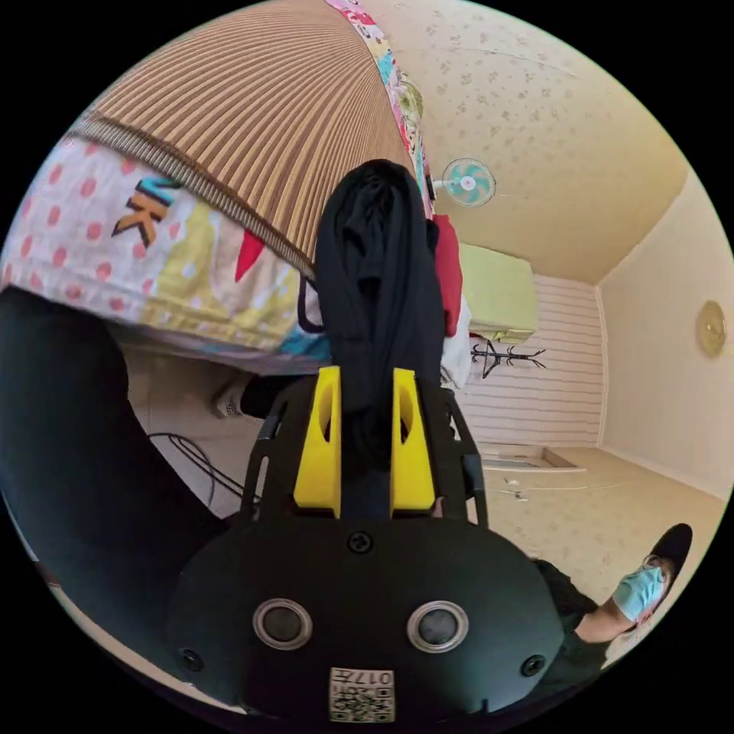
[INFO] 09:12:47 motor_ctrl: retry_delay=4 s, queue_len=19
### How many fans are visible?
There is one fan visible.

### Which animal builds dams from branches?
The beaver

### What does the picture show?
A gripper holds a bundle of dark fabric beside a bed in a room, with a person nearby.

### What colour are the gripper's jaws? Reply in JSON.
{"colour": "yellow"}

### camera to the coat rack at pixel (x=505, y=355) longer than camera to the red garment at pixel (x=449, y=267)?
Yes

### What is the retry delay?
4 s

